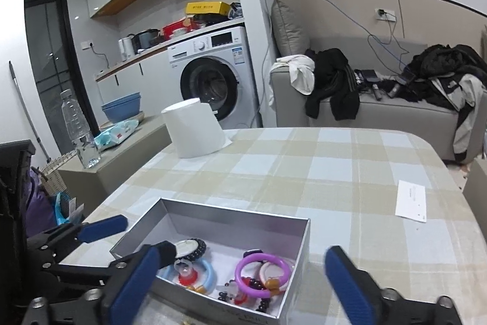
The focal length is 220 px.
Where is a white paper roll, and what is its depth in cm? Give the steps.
Location: (193, 127)
Edge pixels: (170, 138), (215, 118)
Size in the image = √((215 - 170)² + (138 - 118)²) = 49 px
True size ≈ 11.5 cm
Depth = focal length × true size / size in the image = 220 × 11.5 / 49 = 51.6 cm
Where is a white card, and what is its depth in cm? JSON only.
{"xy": [412, 205], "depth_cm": 25.0}
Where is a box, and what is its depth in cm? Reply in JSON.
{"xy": [221, 8], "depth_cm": 115.8}
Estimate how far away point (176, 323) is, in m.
0.186
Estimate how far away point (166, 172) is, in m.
0.467
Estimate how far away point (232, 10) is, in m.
1.163
